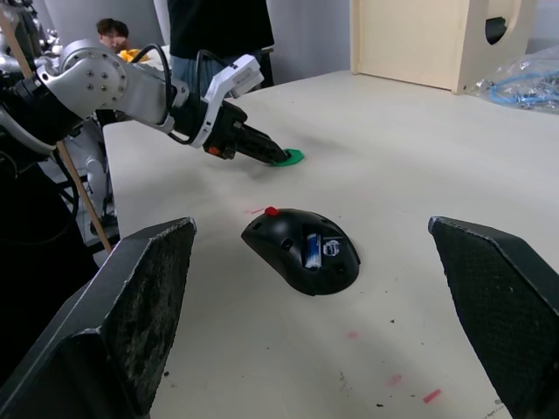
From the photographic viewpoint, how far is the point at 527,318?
0.064 m

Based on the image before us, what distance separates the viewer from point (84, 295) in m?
0.061

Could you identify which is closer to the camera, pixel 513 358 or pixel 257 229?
pixel 513 358

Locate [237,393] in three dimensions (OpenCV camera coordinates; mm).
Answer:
(-24, 106, 191)

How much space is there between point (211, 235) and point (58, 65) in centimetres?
20.9

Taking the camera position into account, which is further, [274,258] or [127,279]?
[274,258]

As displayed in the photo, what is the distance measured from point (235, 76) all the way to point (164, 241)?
33.4cm

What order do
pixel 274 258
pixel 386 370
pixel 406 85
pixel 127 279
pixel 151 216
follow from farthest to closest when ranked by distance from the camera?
pixel 406 85
pixel 151 216
pixel 274 258
pixel 386 370
pixel 127 279

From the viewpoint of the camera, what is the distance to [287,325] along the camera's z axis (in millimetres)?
229

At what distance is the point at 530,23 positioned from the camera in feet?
2.032

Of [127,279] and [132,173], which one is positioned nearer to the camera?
[127,279]

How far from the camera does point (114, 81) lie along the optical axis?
1.077 ft

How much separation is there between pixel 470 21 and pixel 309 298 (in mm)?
577

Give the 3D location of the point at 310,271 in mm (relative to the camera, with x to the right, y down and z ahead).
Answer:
(22, 47, 245)

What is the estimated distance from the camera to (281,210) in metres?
0.298

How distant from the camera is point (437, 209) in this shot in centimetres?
32.4

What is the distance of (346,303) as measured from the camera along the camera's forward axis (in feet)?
0.782

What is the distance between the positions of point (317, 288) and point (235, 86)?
0.821 feet

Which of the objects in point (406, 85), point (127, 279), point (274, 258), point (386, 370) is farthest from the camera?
point (406, 85)

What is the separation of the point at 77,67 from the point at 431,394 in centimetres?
37.1

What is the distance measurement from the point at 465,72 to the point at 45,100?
646 mm

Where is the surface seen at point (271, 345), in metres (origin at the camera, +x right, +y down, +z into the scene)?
(-0.006, 0.089, 0.215)

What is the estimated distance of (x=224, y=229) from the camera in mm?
332
